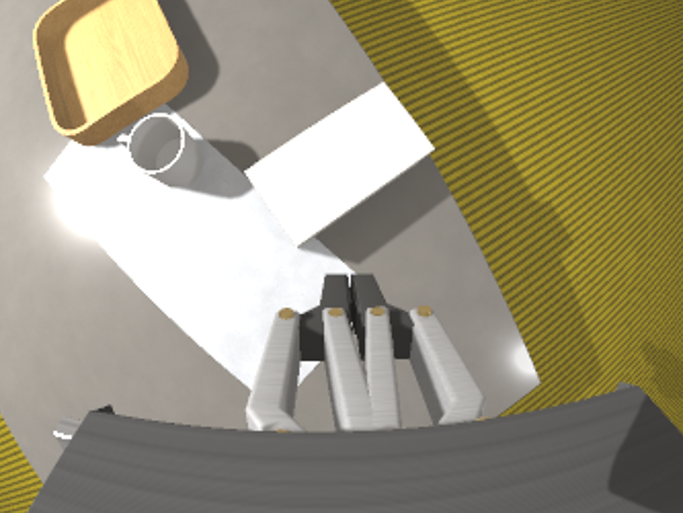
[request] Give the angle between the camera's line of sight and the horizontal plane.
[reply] 84°.
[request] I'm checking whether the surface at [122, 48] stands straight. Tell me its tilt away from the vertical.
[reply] 90°.
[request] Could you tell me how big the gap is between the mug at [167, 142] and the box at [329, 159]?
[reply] 0.081 meters.
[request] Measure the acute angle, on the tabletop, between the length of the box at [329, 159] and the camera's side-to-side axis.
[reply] 36°.
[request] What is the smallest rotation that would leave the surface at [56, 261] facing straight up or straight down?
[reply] 0°.
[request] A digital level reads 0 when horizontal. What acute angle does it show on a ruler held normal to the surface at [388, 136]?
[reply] 90°.
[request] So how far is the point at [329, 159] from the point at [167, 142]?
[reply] 0.258 meters.
